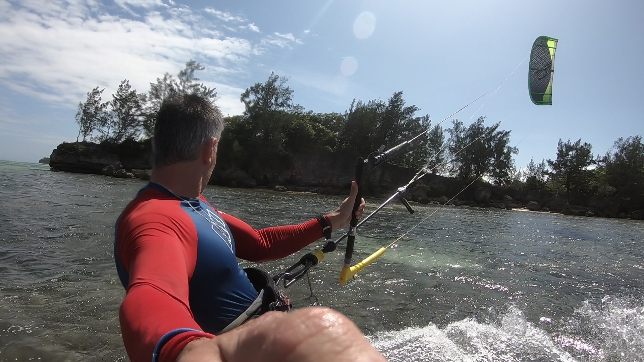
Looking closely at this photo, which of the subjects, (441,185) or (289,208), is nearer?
(289,208)

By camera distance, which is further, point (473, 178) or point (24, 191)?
point (473, 178)

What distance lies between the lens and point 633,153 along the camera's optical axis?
2019 inches

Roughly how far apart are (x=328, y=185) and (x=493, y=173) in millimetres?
28901

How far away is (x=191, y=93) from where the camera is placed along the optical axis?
211 cm

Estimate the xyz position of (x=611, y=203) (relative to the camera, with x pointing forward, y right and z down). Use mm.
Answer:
(44281, 36123, 2785)

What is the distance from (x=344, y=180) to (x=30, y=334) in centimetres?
4511

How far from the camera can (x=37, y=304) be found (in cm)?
427

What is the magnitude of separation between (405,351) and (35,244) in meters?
7.08

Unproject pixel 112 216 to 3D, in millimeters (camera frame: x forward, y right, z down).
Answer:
(10617, -6271, 1069)

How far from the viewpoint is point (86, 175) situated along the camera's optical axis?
35.5m

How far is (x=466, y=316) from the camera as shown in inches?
192

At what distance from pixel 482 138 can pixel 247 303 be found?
55.9 meters

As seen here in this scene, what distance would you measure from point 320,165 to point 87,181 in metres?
30.1

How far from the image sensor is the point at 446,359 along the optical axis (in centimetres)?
360

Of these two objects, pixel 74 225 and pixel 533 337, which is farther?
pixel 74 225

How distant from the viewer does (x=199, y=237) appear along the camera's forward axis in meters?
1.74

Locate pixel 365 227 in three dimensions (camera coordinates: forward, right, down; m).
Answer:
(12.93, 1.57, 1.69)

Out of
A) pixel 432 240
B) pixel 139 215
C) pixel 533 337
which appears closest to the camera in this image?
pixel 139 215

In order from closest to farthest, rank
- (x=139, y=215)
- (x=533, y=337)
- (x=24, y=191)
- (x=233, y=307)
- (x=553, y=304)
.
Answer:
(x=139, y=215)
(x=233, y=307)
(x=533, y=337)
(x=553, y=304)
(x=24, y=191)

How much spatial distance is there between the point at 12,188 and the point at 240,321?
64.5ft

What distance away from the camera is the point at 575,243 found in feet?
46.6

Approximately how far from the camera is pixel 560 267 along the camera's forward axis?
29.2 ft
